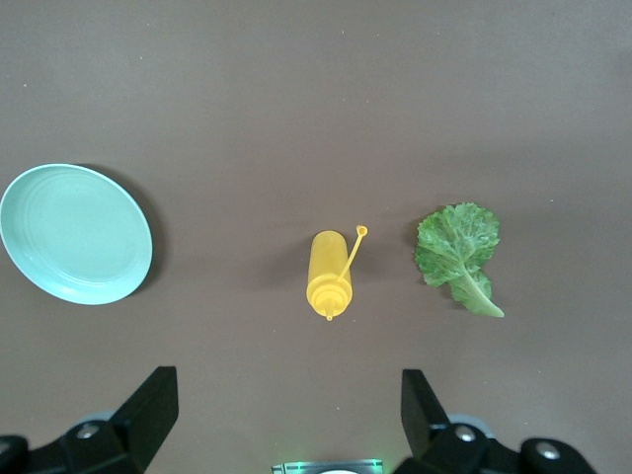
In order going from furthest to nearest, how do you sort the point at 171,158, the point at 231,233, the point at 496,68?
the point at 231,233 → the point at 171,158 → the point at 496,68

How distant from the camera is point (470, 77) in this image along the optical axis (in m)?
0.448

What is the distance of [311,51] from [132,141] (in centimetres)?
24.8

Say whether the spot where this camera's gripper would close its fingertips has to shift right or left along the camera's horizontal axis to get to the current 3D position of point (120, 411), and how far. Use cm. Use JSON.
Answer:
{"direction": "left", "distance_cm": 5.0}

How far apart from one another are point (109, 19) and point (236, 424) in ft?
2.005

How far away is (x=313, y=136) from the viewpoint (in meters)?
0.474

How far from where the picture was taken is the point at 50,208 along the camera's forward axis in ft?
1.659

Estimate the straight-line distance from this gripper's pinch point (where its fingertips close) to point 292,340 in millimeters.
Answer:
429

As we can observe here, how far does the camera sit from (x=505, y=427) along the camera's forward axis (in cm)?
63.8

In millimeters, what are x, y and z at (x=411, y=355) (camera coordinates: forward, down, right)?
(589, 182, 144)

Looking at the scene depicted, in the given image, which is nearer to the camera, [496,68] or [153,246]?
[496,68]

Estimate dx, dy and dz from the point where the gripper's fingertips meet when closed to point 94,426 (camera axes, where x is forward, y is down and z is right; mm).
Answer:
(-55, -6, -54)

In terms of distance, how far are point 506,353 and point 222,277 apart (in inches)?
17.50

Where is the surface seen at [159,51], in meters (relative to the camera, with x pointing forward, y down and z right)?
(0.442, -0.218, -0.186)

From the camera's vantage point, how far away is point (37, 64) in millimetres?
449

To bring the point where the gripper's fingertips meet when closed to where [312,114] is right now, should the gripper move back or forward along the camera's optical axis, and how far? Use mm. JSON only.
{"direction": "forward", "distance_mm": 301}

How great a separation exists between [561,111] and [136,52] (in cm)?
51.2

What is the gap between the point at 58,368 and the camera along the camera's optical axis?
60.7 centimetres

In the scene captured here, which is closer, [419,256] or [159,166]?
[159,166]

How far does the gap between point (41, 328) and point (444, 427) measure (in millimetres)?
664

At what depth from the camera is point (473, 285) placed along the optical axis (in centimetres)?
51.0

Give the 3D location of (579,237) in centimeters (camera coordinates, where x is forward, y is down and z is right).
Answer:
(51.7, -0.2, 35.6)

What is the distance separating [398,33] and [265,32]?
15.2cm

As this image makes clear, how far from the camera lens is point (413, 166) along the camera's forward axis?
1.595 feet

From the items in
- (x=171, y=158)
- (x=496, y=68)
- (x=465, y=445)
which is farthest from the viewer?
(x=171, y=158)

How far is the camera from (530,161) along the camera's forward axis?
48.2cm

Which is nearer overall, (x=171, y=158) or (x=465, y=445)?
(x=465, y=445)
